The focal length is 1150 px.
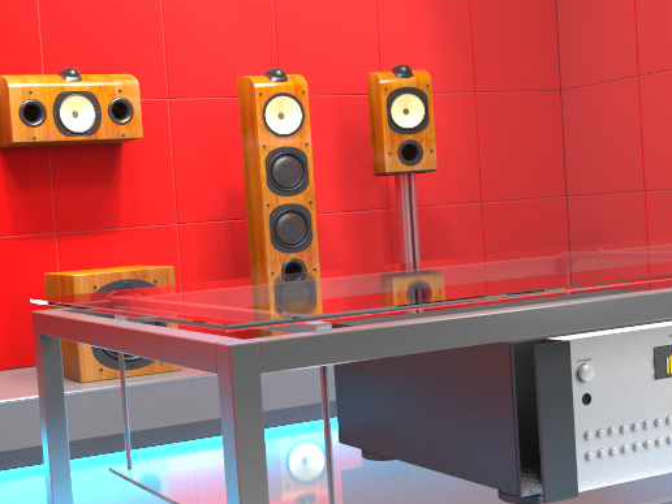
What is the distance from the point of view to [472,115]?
5.31m

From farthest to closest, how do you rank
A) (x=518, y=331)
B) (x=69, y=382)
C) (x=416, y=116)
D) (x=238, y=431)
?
(x=416, y=116)
(x=69, y=382)
(x=518, y=331)
(x=238, y=431)

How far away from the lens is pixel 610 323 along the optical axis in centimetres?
103

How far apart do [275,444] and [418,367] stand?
0.32 metres

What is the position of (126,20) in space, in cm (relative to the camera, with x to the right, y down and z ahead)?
(-82, -91, 448)

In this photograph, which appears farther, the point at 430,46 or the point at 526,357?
the point at 430,46

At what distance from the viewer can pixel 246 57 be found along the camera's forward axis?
474 cm

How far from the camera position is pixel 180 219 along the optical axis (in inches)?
181

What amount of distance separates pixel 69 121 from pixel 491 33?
2137mm

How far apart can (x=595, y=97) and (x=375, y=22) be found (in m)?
1.10

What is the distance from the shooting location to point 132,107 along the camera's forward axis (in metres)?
4.25

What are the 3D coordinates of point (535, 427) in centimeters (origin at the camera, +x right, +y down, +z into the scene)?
(18, 16, 107)

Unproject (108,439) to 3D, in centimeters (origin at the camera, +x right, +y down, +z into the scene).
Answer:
(-76, 63, 383)

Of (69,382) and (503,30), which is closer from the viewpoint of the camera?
(69,382)

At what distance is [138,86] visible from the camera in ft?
14.0

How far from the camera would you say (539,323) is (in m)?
1.00

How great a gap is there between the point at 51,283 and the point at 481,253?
214 centimetres

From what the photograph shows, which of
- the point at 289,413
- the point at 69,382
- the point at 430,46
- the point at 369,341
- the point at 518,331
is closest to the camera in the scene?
the point at 369,341

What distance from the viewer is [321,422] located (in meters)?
4.18

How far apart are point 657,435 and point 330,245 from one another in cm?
384

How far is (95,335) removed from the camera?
1.12m

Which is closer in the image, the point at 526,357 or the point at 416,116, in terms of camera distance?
the point at 526,357

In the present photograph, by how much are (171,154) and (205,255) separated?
43cm
